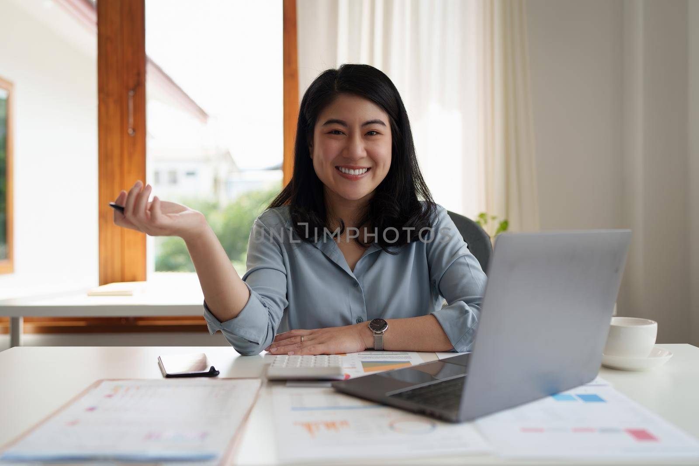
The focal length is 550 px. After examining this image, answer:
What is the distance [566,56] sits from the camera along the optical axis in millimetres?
2650

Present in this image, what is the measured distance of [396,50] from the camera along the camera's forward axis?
103 inches

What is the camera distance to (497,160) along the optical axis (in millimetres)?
2613

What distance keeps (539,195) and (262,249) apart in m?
1.81

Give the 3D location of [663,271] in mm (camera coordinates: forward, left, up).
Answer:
(2529, -1457, -178)

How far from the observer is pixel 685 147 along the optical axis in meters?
2.49

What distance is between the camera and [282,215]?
144 cm

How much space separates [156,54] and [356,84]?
1776 mm

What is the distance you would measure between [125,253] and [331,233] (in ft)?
5.34

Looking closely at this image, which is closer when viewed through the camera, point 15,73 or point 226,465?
point 226,465

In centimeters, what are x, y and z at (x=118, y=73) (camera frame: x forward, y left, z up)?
(262, 111, 77)

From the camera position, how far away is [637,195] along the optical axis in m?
2.54

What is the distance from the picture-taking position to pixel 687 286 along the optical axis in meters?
2.54

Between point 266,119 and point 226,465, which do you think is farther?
point 266,119

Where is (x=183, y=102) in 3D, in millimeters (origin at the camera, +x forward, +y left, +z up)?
(2787, 847, 665)

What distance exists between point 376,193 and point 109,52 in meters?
1.83

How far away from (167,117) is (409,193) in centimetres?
178

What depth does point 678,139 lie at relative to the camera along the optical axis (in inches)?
97.9

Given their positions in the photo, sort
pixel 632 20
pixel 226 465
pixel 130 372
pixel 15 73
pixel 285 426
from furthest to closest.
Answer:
pixel 15 73 → pixel 632 20 → pixel 130 372 → pixel 285 426 → pixel 226 465

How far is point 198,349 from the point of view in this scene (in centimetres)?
112

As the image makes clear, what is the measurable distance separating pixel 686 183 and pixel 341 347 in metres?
2.18

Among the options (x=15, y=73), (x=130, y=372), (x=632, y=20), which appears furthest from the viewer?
(x=15, y=73)

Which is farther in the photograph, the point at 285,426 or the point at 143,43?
the point at 143,43
